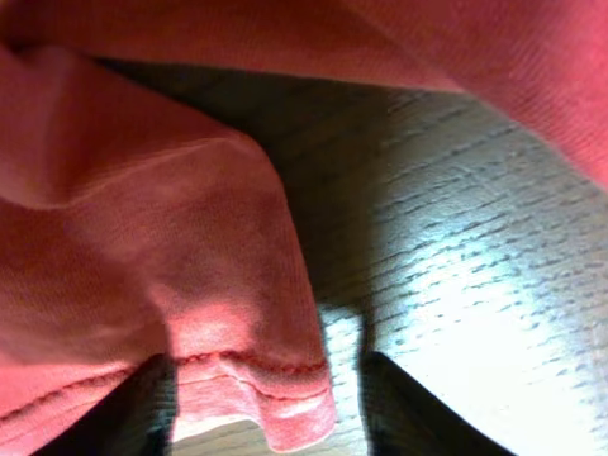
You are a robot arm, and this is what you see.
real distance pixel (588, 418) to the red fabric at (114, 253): 11.6 centimetres
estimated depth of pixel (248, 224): 7.7 centimetres
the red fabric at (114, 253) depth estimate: 7.6 centimetres
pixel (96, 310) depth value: 8.1 centimetres
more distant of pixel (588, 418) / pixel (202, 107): Pixel (588, 418)
